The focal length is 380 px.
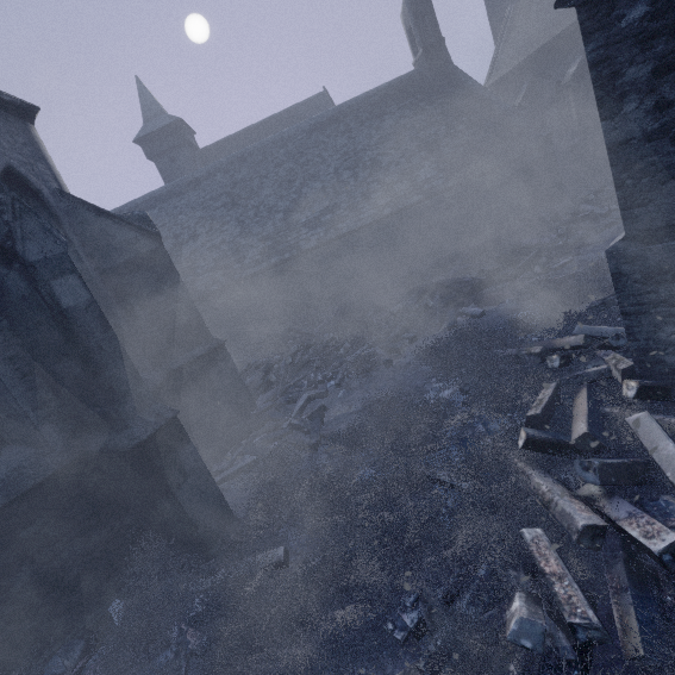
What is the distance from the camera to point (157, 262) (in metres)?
7.61

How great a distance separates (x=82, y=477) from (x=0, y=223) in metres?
3.28

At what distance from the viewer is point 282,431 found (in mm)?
8184

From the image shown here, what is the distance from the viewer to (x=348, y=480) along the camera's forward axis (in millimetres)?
5658

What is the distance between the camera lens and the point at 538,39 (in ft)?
65.2

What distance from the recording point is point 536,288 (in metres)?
8.97

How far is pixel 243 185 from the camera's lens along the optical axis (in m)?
20.1

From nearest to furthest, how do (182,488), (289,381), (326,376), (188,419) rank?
(182,488), (188,419), (326,376), (289,381)

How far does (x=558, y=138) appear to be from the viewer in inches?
845

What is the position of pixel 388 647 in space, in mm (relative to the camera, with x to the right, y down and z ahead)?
(467, 2841, 3619)

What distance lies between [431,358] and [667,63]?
598cm

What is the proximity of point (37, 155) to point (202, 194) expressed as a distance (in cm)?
1507

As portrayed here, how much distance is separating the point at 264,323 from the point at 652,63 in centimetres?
1588

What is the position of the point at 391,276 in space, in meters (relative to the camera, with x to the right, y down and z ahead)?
(2.48, -2.86, 17.72)

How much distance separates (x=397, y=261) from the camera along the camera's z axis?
17.5 metres

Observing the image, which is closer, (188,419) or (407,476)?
(407,476)

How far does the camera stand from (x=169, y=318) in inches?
307

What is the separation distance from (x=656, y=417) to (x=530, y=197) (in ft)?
51.1

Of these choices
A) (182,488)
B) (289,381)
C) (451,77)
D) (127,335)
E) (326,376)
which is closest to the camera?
(182,488)

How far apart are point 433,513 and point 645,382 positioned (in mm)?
2934

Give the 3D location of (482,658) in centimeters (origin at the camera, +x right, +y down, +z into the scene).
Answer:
(111, 245, 302)

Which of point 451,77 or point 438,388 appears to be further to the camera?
point 451,77

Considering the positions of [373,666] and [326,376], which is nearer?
[373,666]
